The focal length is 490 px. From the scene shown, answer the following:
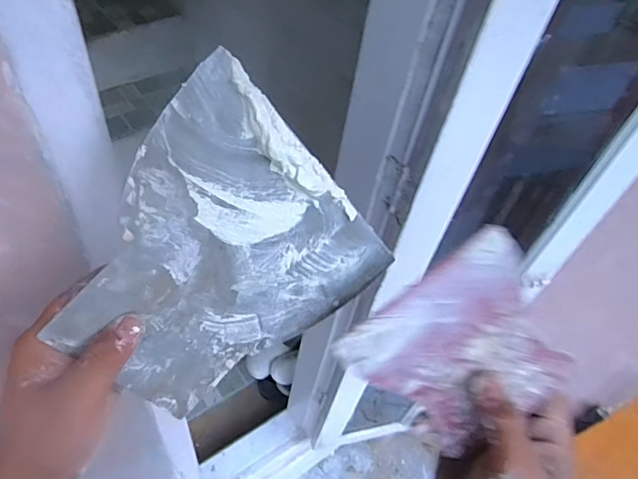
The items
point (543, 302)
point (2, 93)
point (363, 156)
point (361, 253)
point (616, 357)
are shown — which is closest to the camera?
point (2, 93)

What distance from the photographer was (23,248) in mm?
340

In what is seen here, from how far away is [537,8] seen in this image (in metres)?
0.445

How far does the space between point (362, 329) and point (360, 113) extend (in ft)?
1.247

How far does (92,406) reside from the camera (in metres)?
0.273

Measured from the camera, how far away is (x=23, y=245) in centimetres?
33.9

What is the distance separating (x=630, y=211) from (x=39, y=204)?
121.8 centimetres

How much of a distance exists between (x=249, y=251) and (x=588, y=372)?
1257mm

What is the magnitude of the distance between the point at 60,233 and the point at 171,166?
142 mm

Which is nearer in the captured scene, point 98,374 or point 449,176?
point 98,374

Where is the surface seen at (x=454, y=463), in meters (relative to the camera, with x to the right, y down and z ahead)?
(0.086, 0.143, 0.320)

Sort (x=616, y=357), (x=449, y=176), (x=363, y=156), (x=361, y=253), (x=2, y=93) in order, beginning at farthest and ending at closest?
(x=616, y=357), (x=363, y=156), (x=449, y=176), (x=361, y=253), (x=2, y=93)

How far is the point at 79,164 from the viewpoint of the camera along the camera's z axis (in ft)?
1.050

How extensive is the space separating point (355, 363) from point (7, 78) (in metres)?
0.260

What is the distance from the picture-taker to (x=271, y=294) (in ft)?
1.083

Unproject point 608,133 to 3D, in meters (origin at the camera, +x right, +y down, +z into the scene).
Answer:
(0.362, -0.133, 0.642)

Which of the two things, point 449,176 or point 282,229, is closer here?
point 282,229

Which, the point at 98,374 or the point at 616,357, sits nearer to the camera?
the point at 98,374

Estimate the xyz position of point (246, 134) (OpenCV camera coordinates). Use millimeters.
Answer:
(-41, -60, 277)

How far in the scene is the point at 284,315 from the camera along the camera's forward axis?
13.46 inches

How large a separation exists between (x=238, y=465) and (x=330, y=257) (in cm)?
127.4

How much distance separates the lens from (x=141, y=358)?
30.2cm

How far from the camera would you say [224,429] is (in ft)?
5.522
